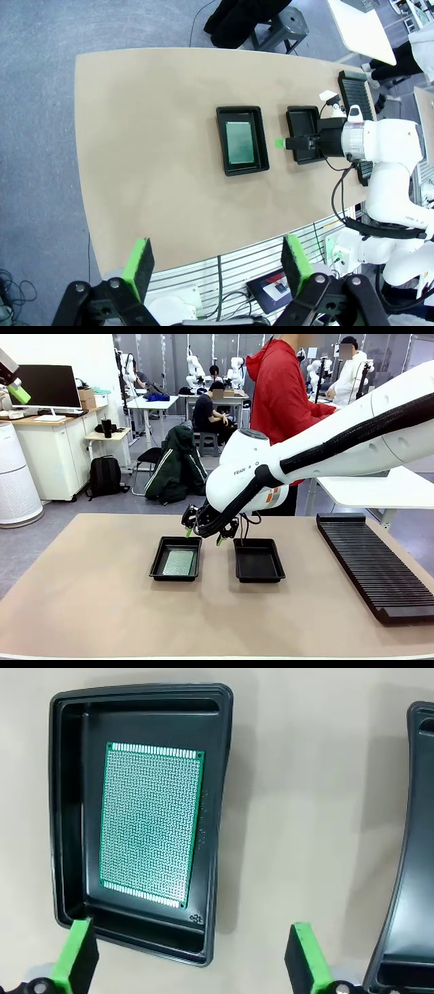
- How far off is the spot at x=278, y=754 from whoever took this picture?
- 23.2 centimetres.
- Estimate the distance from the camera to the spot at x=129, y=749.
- 25.8 centimetres.
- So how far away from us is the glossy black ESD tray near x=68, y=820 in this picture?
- 26.5 centimetres.
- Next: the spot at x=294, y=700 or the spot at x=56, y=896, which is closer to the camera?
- The spot at x=294, y=700.
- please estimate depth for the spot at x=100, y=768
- 26.7 centimetres.
